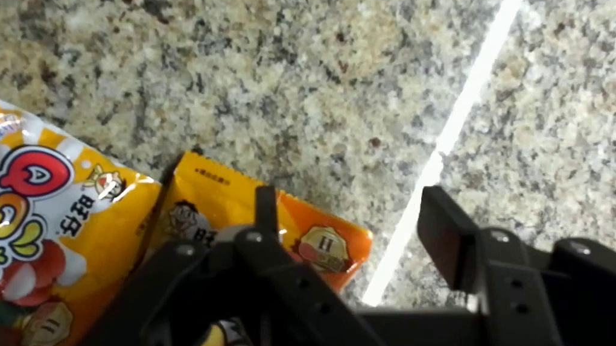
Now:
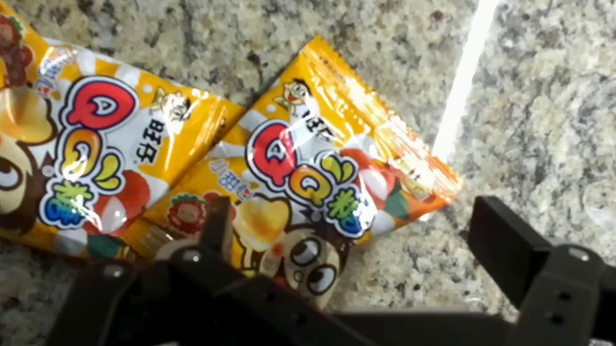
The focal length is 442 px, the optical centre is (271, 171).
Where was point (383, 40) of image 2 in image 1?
[322, 155]
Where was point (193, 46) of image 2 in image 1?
[143, 130]
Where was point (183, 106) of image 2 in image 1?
[118, 186]
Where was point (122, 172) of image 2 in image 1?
[41, 241]
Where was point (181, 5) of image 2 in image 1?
[139, 91]
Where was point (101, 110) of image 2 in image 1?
[34, 178]
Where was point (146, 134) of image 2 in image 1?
[74, 207]
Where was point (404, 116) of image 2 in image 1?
hidden
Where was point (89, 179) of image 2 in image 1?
[6, 243]
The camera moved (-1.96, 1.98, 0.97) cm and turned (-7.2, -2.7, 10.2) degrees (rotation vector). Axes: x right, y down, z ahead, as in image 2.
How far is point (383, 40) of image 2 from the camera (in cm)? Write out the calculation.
Match in image 1: (322, 155)
Lens distortion: small
With the camera's turn undone = (322, 155) rotated by (7.2, 2.7, -10.2) degrees = (335, 88)
Parallax in x = 335 - 383 = -48 px
Pixels from centre = 335 - 271 = 64 px
Depth = (focal length * move right - pixels from centre * move ahead) / parallax = (442 * (-1.96) - 64 * 0.97) / (-48) = (-866.32 - 62.08) / (-48) = -928.4 / (-48) = 19.3 cm
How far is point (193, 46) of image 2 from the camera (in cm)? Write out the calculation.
Match in image 1: (143, 130)
Lens distortion: small
With the camera's turn undone = (143, 130) rotated by (7.2, 2.7, -10.2) degrees = (153, 96)
Parallax in y = 96 - 46 = 50 px
Pixels from centre = 96 - 171 = -75 px
Depth = (focal length * move down - pixels from centre * move ahead) / parallax = (442 * 1.98 - (-75) * 0.97) / 50 = (875.16 - (-72.75)) / 50 = 947.91 / 50 = 19.0 cm
